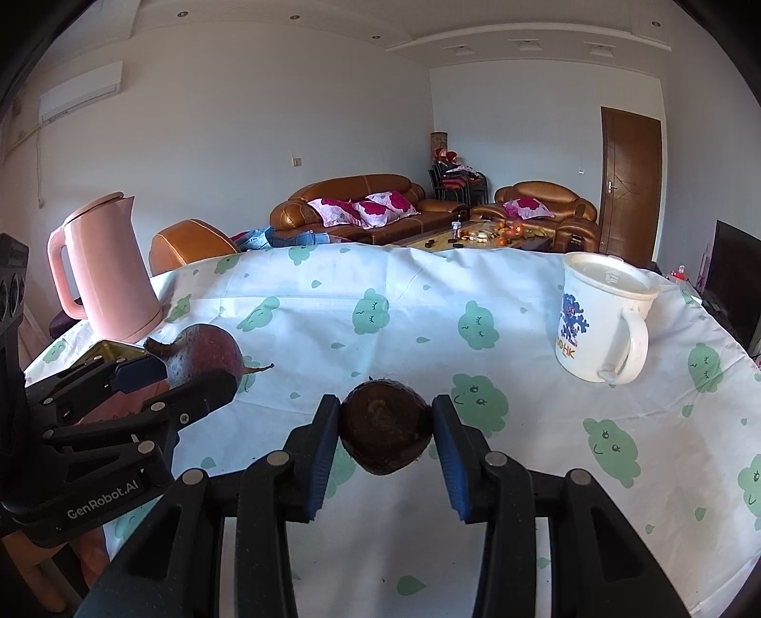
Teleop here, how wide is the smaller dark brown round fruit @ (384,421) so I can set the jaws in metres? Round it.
approximately 0.04 m
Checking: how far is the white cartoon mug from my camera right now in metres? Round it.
approximately 0.19 m
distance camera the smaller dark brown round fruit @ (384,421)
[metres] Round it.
approximately 0.11 m
